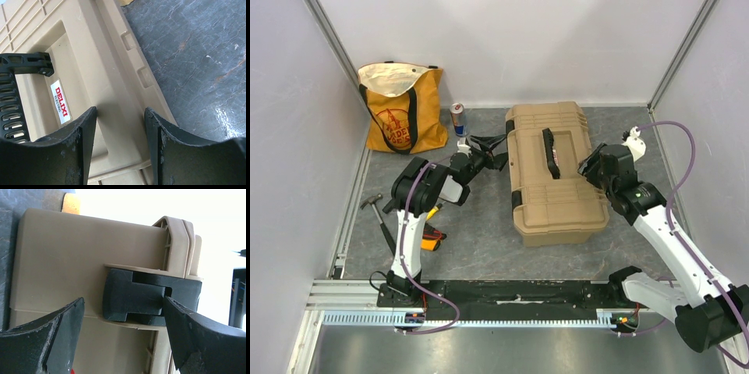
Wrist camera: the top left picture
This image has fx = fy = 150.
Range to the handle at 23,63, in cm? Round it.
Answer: 19 centimeters, roughly.
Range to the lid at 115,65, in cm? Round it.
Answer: 15 centimeters, roughly.
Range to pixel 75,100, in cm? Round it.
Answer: 19 centimeters, roughly.
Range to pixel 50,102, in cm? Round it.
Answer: 21 centimeters, roughly.
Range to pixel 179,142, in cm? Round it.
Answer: 7 centimeters, roughly.
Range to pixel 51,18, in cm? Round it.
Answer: 19 centimeters, roughly.
